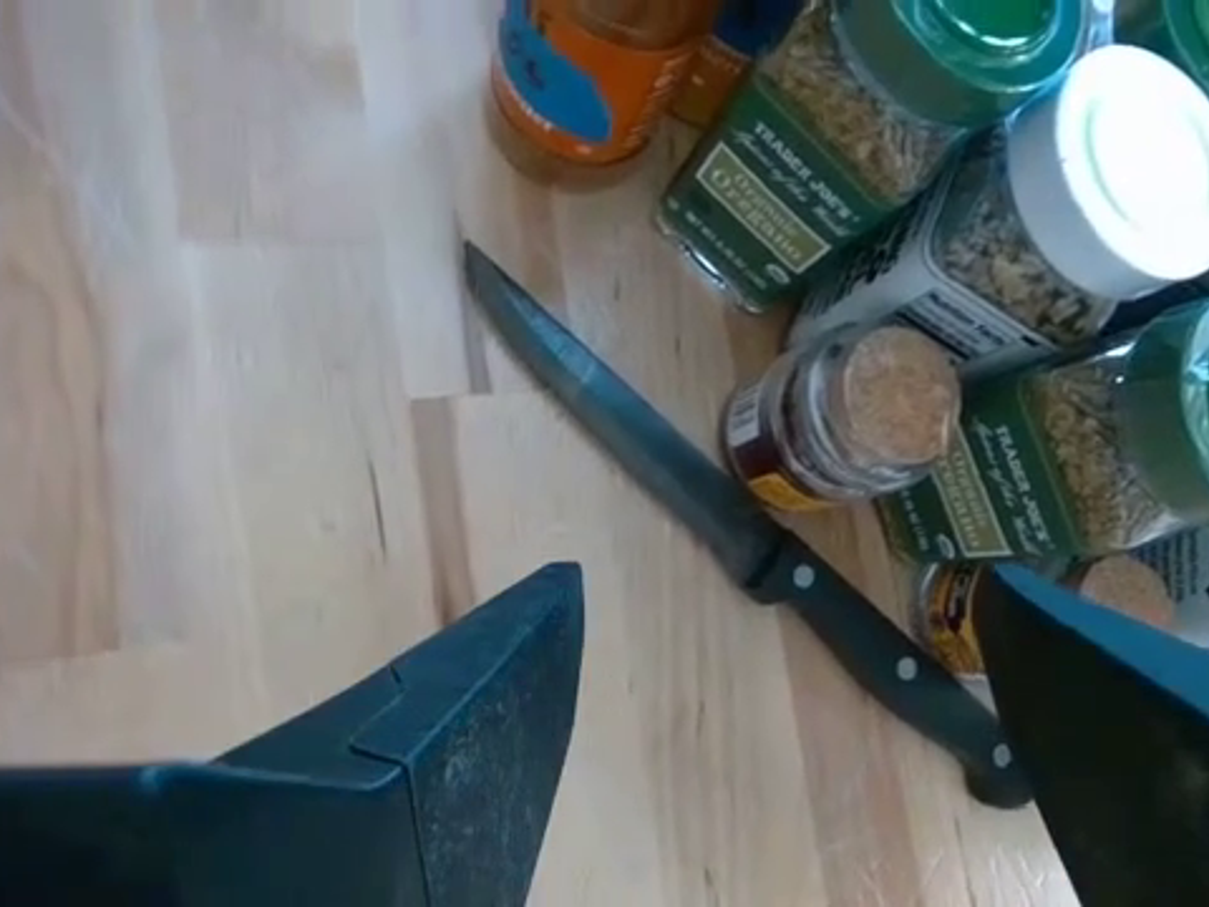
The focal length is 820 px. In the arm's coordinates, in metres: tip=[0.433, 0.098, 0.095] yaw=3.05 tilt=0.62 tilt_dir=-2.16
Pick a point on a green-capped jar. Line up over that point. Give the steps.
Green-capped jar: pixel (890, 74)
Going straight down, the gripper lands at: (616, 595)
Gap right in the image ≈ 0.025 m
Gap up in the image ≈ 0.090 m
Image right, in the arm's axes = (cos(yaw), sin(yaw)) = (cos(3.05), sin(3.05)) = (-0.996, 0.091)
Image up, in the arm's axes = (-sin(yaw), cos(yaw)) = (-0.091, -0.996)
Move = gap right × image right + gap up × image up = 0.025 × (-0.996, 0.091) + 0.090 × (-0.091, -0.996) = (-0.033, -0.087) m
Goal = tip + move = (0.433, 0.098) + (-0.033, -0.087) = (0.400, 0.011) m
Distance to move = √((-0.033)² + (-0.087)²) = 0.093 m
Already lined up (within 0.02 m)? 0.093 ≥ 0.02, so no
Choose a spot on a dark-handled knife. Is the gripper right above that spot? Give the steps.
Dark-handled knife: pixel (779, 570)
Going straight down, the gripper lands at: (616, 595)
Gap right in the image ≈ 0.042 m
Gap up in the image ≈ 0.007 m
Image right, in the arm's axes = (cos(yaw), sin(yaw)) = (cos(3.05), sin(3.05)) = (-0.996, 0.091)
Image up, in the arm's axes = (-sin(yaw), cos(yaw)) = (-0.091, -0.996)
Move = gap right × image right + gap up × image up = 0.042 × (-0.996, 0.091) + 0.007 × (-0.091, -0.996) = (-0.042, -0.003) m
Goal = tip + move = (0.433, 0.098) + (-0.042, -0.003) = (0.391, 0.095) m
Distance to move = √((-0.042)² + (-0.003)²) = 0.042 m
Lined up (within 0.02 m)? 0.042 ≥ 0.02, so no
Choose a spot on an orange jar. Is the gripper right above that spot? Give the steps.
Orange jar: pixel (595, 54)
Going straight down, the gripper lands at: (616, 595)
Gap right in the image ≈ -0.018 m
Gap up in the image ≈ 0.114 m
Image right, in the arm's axes = (cos(yaw), sin(yaw)) = (cos(3.05), sin(3.05)) = (-0.996, 0.091)
Image up, in the arm's axes = (-sin(yaw), cos(yaw)) = (-0.091, -0.996)
Move = gap right × image right + gap up × image up = -0.018 × (-0.996, 0.091) + 0.114 × (-0.091, -0.996) = (0.008, -0.115) m
Goal = tip + move = (0.433, 0.098) + (0.008, -0.115) = (0.441, -0.017) m
Distance to move = √(0.008² + (-0.115)²) = 0.115 m
Lined up (within 0.02 m)? 0.115 ≥ 0.02, so no
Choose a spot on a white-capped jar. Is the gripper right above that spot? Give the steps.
White-capped jar: pixel (1071, 217)
Going straight down, the gripper lands at: (616, 595)
Gap right in the image ≈ 0.056 m
Gap up in the image ≈ 0.064 m
Image right, in the arm's axes = (cos(yaw), sin(yaw)) = (cos(3.05), sin(3.05)) = (-0.996, 0.091)
Image up, in the arm's axes = (-sin(yaw), cos(yaw)) = (-0.091, -0.996)
Move = gap right × image right + gap up × image up = 0.056 × (-0.996, 0.091) + 0.064 × (-0.091, -0.996) = (-0.062, -0.059) m
Goal = tip + move = (0.433, 0.098) + (-0.062, -0.059) = (0.371, 0.039) m
Distance to move = √((-0.062)² + (-0.059)²) = 0.086 m
Lined up (within 0.02 m)? 0.086 ≥ 0.02, so no
